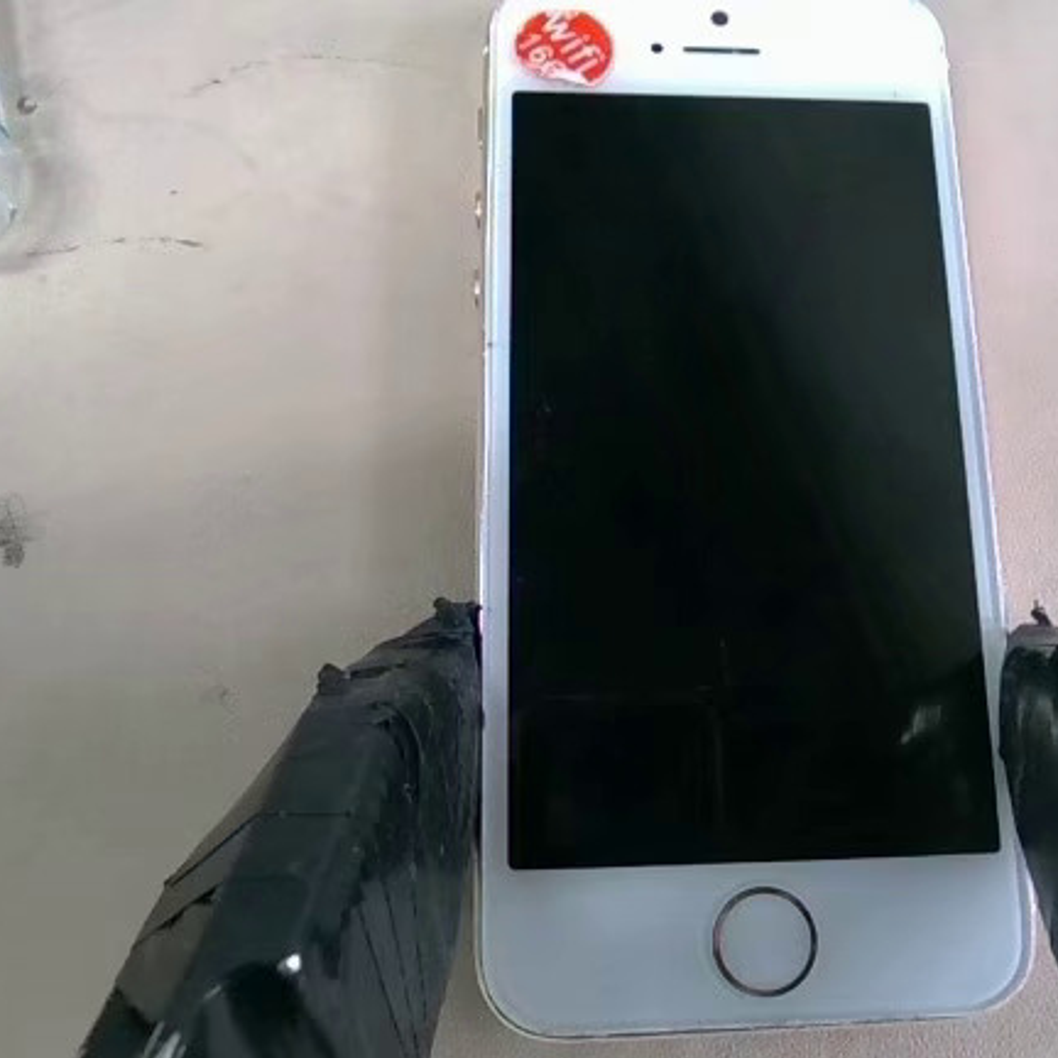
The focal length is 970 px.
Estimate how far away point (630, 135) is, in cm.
10.9
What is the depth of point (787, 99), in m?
0.11
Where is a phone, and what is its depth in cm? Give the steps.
Position in the image: (733, 515)
Edge pixels: (481, 519), (993, 519)
Size in the image = 993 - 481 = 512 px
Physical size: about 5.3 cm
Depth = focal length * physical size / size in the image = 970 * 5.3 / 512 = 10.0 cm
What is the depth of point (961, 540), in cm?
10.0
